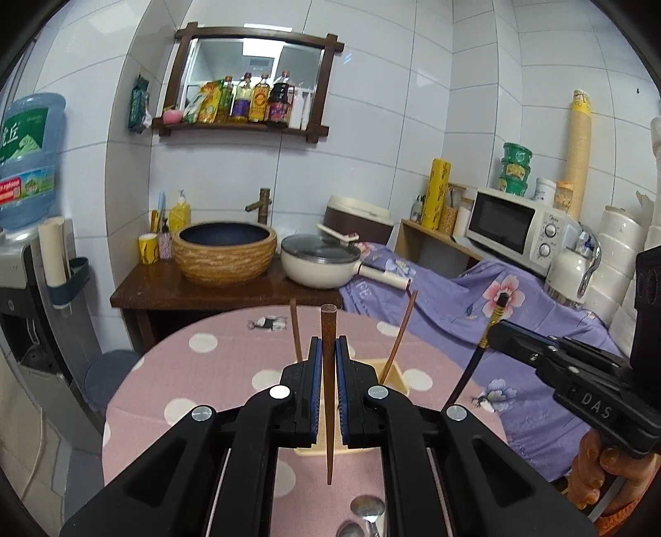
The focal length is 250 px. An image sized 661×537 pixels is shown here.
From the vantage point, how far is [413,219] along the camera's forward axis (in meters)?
1.324

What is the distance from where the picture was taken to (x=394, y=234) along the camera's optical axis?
1389 mm

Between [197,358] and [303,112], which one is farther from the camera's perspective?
[303,112]

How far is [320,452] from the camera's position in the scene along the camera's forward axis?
1.088 ft

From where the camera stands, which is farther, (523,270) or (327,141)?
(327,141)

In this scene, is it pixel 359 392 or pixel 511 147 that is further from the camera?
pixel 511 147

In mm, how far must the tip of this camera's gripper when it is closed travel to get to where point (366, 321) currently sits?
610

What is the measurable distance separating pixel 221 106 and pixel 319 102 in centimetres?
42.7

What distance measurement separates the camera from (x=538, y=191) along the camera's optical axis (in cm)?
80.0

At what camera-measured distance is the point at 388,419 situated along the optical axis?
0.066 metres

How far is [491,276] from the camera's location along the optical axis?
0.781 metres

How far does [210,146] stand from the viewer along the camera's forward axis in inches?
35.40

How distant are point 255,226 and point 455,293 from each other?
82.9 cm

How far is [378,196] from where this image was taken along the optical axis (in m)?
1.251

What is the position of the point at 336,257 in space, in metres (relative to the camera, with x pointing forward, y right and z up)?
(0.828, 0.021, 0.066)

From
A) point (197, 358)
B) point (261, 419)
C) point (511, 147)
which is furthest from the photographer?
point (511, 147)

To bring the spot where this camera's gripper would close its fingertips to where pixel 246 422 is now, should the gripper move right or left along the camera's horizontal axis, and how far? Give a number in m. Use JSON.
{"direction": "left", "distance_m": 0.024}

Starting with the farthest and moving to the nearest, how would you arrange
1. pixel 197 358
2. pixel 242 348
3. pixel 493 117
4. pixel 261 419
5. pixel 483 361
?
pixel 493 117
pixel 483 361
pixel 242 348
pixel 197 358
pixel 261 419

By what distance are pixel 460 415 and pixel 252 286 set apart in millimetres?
816

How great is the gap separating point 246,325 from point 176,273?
1.391ft

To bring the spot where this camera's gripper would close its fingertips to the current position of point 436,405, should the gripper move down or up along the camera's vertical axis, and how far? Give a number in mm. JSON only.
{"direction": "down", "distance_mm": 232}

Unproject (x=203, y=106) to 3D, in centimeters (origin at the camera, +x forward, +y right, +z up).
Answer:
(74.6, -50.7, 68.3)

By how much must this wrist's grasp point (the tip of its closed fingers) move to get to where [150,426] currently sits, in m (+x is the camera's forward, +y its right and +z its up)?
(0.164, -0.307, -0.218)

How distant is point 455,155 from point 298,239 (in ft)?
3.241

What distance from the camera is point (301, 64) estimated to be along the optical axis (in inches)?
33.69

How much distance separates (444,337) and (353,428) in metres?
0.824

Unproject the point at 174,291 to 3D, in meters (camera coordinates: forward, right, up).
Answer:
(0.701, -0.495, -0.044)
